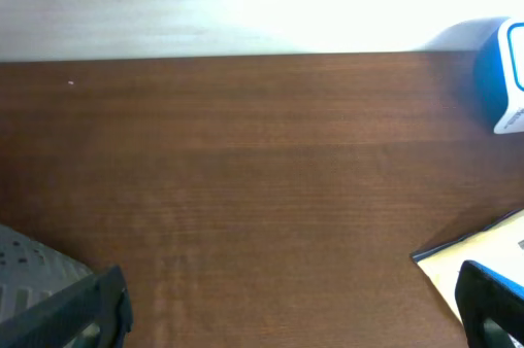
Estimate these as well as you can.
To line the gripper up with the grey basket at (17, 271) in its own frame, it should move 18.1 cm to the left and 8.7 cm down.
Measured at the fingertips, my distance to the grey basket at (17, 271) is 22.1 cm.
